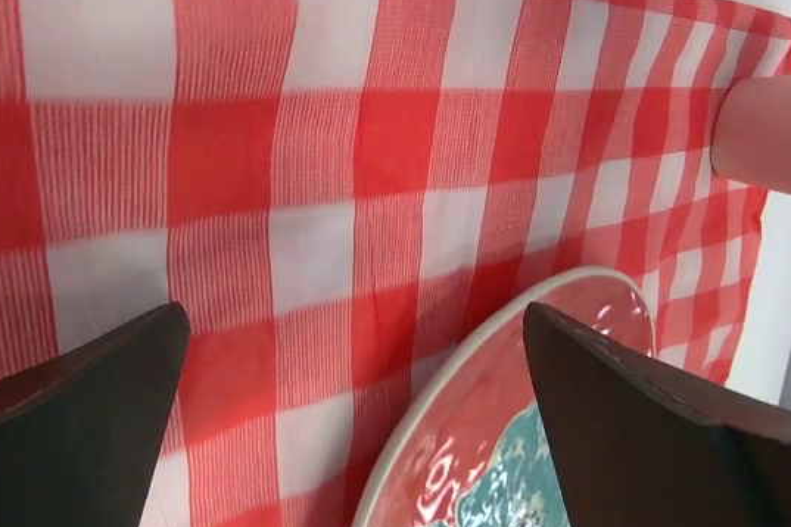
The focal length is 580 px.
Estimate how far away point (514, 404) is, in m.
0.24
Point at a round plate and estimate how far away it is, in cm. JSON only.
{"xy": [461, 508], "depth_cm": 24.3}
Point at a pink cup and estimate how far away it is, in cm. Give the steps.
Location: (769, 143)
Opposite edges: (768, 78), (768, 187)
Size in the image = 187 − 78 = 109 px
Actual size ≈ 6.3 cm
Depth = focal length × actual size / size in the image = 580 × 6.3 / 109 = 33.5 cm
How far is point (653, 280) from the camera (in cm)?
32.1
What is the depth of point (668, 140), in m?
0.29
